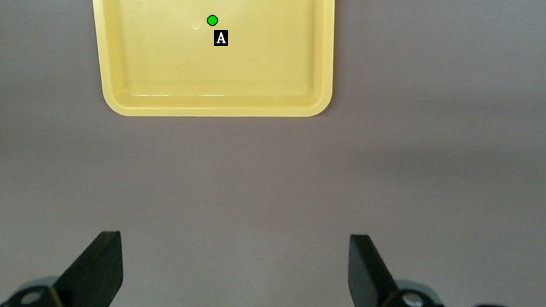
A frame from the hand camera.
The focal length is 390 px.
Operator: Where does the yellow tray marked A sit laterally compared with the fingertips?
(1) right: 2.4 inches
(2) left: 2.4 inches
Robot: 2
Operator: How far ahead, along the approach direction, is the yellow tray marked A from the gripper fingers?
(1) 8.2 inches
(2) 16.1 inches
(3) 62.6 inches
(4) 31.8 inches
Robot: 2
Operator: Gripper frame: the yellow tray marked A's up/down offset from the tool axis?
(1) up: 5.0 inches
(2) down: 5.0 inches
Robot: 1
